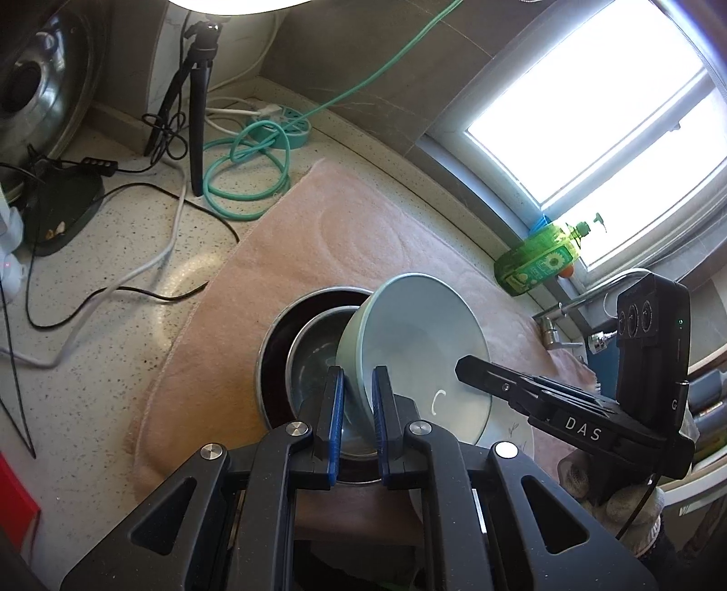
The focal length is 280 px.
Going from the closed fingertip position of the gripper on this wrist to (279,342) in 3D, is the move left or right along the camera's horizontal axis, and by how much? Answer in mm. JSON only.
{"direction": "left", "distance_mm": 49}

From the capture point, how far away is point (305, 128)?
0.410m

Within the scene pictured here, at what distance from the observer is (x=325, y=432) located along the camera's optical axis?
76mm

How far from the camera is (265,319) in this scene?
0.240 meters

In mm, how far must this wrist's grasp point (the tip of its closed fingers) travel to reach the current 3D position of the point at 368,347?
24

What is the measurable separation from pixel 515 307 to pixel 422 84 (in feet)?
1.500

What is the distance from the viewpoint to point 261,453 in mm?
65

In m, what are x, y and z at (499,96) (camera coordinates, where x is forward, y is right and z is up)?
(0.419, 0.301, 0.439)

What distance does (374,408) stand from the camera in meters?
0.095

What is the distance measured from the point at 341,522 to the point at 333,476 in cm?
19.6

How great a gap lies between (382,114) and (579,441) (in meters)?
0.547

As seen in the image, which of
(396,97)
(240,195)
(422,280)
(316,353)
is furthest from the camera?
(396,97)

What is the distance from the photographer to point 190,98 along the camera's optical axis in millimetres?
192

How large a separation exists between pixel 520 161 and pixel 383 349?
659 mm

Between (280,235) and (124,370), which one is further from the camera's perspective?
(280,235)

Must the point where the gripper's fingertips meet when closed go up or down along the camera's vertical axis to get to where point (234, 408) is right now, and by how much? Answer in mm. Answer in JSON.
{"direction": "down", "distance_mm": 50}

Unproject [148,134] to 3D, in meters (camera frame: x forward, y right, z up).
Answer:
(0.240, -0.278, 0.221)

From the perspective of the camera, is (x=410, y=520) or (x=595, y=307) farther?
(x=595, y=307)

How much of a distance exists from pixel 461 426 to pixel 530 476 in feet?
0.361

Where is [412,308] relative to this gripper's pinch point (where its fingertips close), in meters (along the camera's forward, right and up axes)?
(0.036, 0.033, 0.030)

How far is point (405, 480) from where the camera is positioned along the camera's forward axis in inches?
2.54

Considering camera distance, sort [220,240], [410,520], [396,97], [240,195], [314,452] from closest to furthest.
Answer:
[314,452], [410,520], [220,240], [240,195], [396,97]

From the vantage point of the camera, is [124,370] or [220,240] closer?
[124,370]

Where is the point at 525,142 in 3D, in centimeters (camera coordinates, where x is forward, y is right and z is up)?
(50.0, 40.1, 38.0)

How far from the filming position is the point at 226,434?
0.183 m

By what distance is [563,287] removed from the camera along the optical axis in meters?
0.616

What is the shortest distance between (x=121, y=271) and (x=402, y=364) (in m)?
0.279
